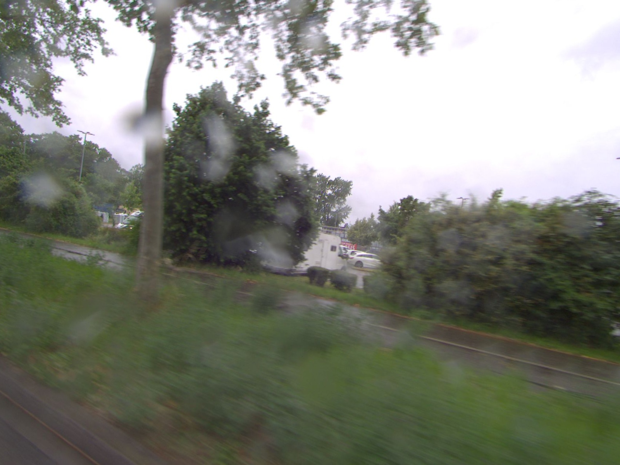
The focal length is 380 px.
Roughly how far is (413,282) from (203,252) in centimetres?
817

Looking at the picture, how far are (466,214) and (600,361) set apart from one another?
4.11 metres

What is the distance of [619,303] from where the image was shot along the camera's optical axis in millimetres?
8115

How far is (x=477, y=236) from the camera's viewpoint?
9077 mm

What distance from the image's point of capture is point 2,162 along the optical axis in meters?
27.1

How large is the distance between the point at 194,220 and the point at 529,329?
1071 cm

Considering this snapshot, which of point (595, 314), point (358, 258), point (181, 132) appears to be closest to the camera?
point (595, 314)

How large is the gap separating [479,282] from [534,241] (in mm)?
1518

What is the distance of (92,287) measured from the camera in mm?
6428

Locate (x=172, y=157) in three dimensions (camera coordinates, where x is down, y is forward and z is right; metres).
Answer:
(-2.60, 14.01, -4.96)

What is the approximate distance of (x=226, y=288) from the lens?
278 inches

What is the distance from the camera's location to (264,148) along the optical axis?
1410cm

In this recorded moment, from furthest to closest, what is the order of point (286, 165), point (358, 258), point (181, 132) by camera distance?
point (358, 258) → point (286, 165) → point (181, 132)

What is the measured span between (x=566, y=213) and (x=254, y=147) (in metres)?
10.0

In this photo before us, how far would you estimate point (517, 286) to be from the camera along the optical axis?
9102mm

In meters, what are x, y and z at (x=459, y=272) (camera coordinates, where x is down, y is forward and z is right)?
(0.95, 9.38, 3.71)

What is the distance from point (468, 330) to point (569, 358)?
2017 mm

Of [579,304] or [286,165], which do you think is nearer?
[579,304]

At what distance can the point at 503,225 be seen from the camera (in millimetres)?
9287

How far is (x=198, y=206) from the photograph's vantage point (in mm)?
13602

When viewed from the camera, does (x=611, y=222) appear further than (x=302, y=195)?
No

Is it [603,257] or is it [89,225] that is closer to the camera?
[603,257]

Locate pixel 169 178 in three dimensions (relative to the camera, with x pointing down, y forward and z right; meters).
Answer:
(-1.82, 13.57, -4.90)
